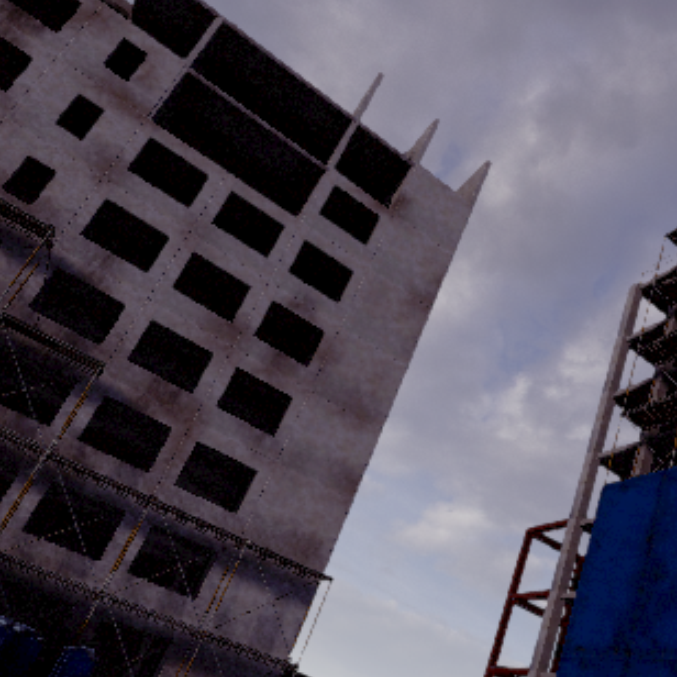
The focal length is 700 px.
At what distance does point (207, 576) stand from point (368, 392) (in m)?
11.9

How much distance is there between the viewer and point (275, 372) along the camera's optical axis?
34.7 m

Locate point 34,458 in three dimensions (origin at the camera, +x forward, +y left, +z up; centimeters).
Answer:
(2956, 1143, -491)

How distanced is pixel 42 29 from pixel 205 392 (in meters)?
17.2

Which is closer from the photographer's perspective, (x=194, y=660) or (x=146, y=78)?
(x=194, y=660)

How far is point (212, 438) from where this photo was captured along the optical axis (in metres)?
32.4

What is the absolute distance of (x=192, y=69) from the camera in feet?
129

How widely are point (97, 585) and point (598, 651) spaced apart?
19715mm

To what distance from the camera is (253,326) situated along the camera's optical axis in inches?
1384

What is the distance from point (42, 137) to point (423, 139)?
67.3 feet

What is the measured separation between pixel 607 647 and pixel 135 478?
66.5 feet

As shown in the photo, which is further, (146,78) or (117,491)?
(146,78)

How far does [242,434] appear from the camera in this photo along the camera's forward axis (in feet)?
108

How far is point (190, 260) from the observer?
37.1 meters

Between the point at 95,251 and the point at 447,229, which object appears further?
the point at 447,229

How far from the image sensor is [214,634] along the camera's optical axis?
90.4ft

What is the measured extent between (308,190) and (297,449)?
1566cm

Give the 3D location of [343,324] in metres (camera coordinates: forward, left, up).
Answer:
(37.09, -0.51, 0.52)

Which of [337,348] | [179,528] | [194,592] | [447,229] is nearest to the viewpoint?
[179,528]

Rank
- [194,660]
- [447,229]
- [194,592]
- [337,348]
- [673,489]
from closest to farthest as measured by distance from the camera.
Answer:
[673,489] < [194,660] < [194,592] < [337,348] < [447,229]

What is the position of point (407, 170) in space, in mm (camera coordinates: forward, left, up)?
(43301, -4375, 9469)

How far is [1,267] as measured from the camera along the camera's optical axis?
31981mm

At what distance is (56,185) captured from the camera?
3416 centimetres
